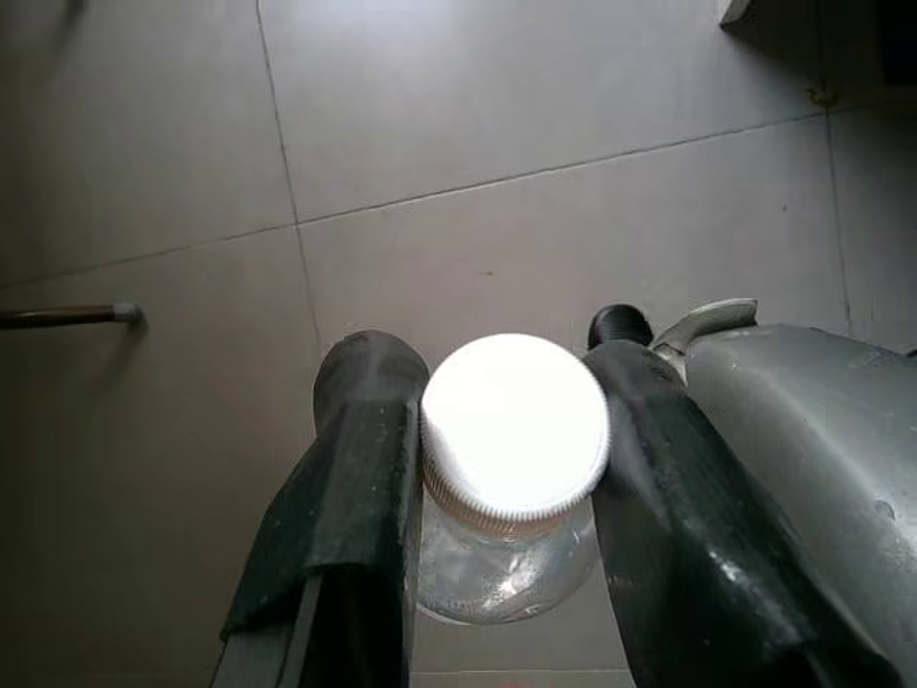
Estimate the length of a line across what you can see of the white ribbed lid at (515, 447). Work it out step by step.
Physical size ≈ 2.8 cm
Edges: (515, 334), (515, 522)
Size in the image = 522 - 334 = 188 px
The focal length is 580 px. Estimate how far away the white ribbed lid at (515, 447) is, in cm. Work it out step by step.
Depth = focal length * physical size / size in the image = 580 * 2.8 / 188 = 8.6 cm
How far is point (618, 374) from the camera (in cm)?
8.7
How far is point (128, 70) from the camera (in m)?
0.763
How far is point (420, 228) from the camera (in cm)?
68.6
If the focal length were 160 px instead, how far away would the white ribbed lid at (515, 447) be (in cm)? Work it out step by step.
Depth = focal length * physical size / size in the image = 160 * 2.8 / 188 = 2.4 cm
